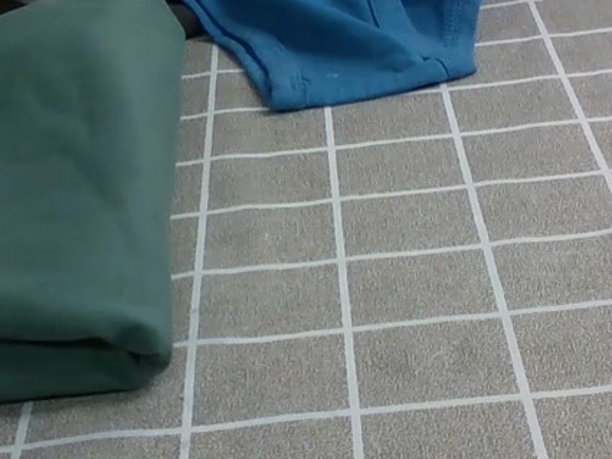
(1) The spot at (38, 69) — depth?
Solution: Close to 47.3 centimetres.
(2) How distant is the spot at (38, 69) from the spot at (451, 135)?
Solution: roughly 15.9 centimetres
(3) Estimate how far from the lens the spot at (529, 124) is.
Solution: The depth is 51.1 centimetres.
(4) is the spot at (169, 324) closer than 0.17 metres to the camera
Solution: No.
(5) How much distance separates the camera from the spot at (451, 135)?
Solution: Depth: 50.9 centimetres.
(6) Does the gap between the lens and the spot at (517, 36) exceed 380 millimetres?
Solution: Yes.
